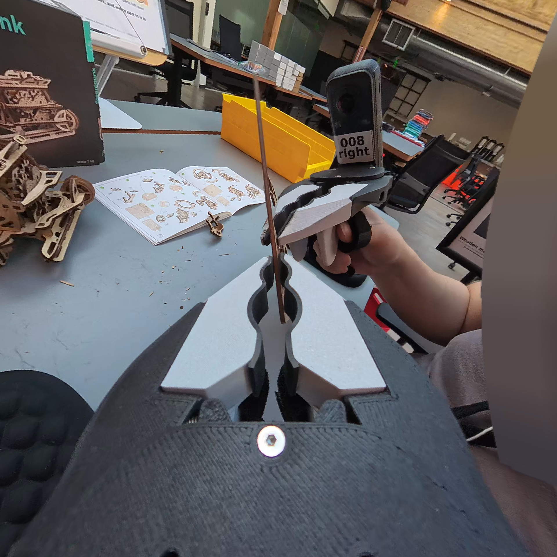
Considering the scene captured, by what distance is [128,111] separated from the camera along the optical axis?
22.20 inches

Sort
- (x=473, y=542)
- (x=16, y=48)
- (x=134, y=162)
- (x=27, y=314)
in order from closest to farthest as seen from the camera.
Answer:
(x=473, y=542) < (x=27, y=314) < (x=16, y=48) < (x=134, y=162)

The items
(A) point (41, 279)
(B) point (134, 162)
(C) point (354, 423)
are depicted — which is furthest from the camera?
(B) point (134, 162)

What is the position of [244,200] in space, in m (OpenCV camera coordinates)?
(-0.065, -0.149, 0.445)

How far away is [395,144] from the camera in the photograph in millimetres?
1870

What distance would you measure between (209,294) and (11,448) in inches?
7.04

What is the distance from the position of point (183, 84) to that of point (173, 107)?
4.995 metres

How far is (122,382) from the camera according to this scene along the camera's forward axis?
0.066m

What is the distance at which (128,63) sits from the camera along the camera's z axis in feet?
11.804

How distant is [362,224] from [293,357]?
0.527 ft

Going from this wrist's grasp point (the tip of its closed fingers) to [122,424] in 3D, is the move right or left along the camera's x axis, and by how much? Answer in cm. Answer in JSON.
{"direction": "left", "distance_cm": 3.7}

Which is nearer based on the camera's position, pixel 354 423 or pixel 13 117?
pixel 354 423

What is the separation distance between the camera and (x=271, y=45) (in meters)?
3.848

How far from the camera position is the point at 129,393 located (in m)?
0.064

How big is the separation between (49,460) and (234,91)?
375.0 cm

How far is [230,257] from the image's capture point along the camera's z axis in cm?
33.7

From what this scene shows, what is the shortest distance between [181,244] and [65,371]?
0.608 feet

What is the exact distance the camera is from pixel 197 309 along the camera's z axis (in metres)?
0.093

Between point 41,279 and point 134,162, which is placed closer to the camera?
point 41,279

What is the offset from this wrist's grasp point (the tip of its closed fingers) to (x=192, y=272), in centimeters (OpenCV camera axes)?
(-10.7, 0.7, 13.8)

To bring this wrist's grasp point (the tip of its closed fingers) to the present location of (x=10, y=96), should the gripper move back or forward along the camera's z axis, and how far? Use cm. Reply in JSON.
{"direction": "forward", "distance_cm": 10.5}

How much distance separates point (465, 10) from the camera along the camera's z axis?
16.198 feet

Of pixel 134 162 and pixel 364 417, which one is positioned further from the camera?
pixel 134 162

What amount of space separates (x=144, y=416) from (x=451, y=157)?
2.624m

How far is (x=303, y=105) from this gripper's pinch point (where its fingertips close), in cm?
493.7

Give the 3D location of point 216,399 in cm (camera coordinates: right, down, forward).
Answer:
(-1.7, 3.4, 6.5)

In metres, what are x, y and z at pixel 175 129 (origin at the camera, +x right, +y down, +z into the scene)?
(-0.264, -0.381, 0.596)
